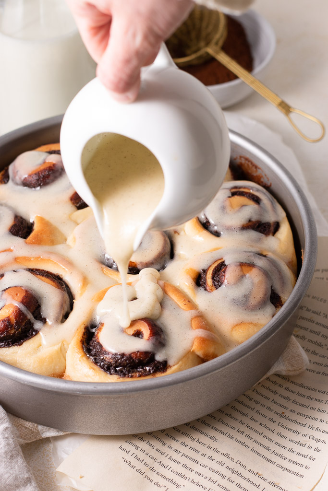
[request] Report the depth value at the chocolate cinnamon roll at (x=141, y=335). Give it in m.
[reply] 0.487
[request] Before I go further, how long is the chocolate cinnamon roll at (x=141, y=335) in m?
[reply] 0.085
[request] Does the white ceramic pitcher at (x=160, y=131) have a width larger than 0.07 m? Yes or no?
[reply] yes
